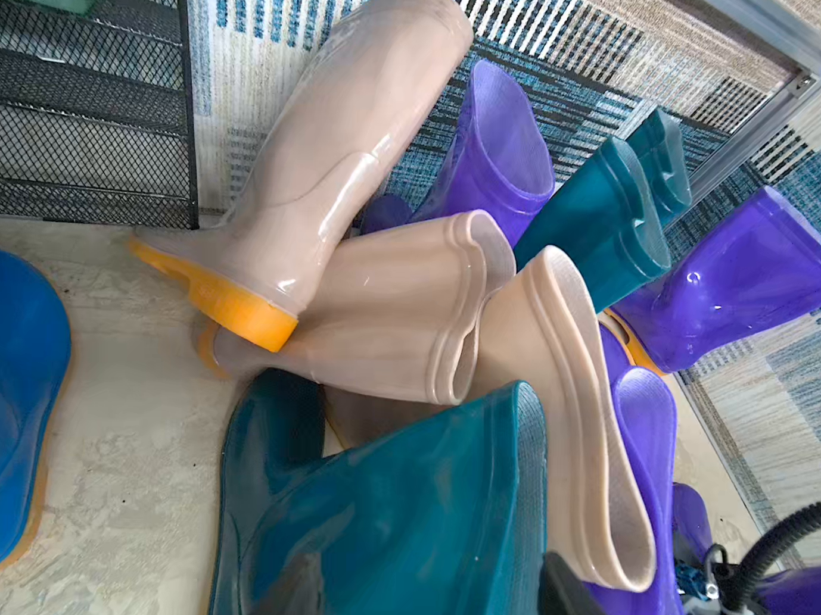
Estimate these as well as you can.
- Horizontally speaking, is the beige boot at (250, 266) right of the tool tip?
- No.
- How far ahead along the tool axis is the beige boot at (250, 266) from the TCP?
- About 0.211 meters.
